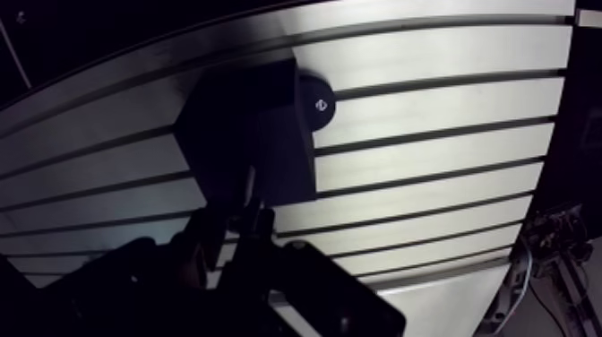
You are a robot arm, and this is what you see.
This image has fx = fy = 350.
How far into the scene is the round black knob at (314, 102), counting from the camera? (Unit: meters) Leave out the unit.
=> 0.244
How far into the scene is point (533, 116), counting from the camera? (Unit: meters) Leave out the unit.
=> 0.259
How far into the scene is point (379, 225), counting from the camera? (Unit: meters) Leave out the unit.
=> 0.353
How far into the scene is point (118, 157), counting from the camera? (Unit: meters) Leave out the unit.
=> 0.290
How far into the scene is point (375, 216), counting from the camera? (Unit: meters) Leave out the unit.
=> 0.342
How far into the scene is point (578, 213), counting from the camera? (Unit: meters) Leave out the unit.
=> 1.649
